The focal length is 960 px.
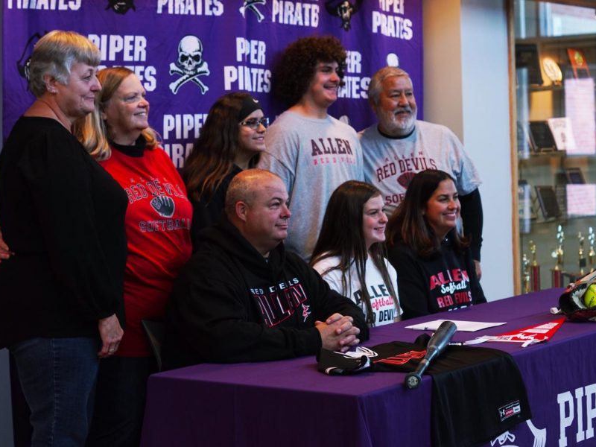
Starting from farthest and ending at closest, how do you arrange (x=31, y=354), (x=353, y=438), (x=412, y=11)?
(x=412, y=11), (x=31, y=354), (x=353, y=438)

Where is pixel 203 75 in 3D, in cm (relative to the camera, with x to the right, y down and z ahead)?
(-42, -65, 421)

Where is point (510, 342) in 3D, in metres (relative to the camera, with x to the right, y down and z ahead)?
(0.66, 0.37, 2.95)

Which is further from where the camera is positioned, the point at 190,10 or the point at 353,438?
the point at 190,10

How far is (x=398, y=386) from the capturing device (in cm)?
237

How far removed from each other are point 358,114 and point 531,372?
2.38 metres

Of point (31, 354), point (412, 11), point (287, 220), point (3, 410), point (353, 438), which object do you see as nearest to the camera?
point (353, 438)

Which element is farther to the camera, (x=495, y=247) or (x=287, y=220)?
(x=495, y=247)

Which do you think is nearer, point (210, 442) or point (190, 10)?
point (210, 442)

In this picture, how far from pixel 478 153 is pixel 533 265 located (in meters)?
1.00

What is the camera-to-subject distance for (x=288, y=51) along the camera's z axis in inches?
175

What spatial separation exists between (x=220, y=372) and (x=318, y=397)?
426 millimetres

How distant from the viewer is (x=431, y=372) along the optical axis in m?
2.50

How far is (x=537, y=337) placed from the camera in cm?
300

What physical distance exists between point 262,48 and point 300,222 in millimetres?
881

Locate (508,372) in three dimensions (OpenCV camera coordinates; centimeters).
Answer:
(59, 42, 270)

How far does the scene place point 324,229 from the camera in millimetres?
3820

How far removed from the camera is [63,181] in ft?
8.82

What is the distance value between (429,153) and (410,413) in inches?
98.0

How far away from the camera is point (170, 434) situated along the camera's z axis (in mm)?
2630

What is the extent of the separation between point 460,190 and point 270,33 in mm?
1263

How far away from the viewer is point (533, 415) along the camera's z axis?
286 centimetres

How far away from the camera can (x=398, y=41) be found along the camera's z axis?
17.1ft
